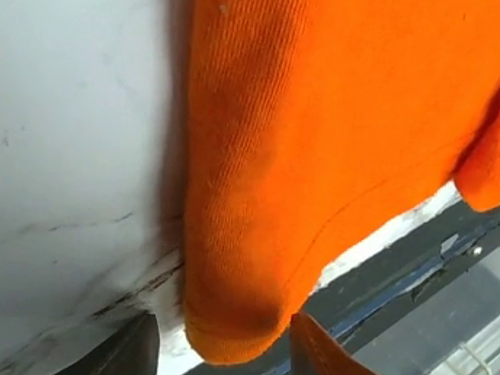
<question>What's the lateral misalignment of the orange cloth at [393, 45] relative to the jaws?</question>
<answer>1.6 inches right or so.</answer>
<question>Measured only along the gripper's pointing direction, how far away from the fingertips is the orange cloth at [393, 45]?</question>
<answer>It's 1.3 inches.</answer>
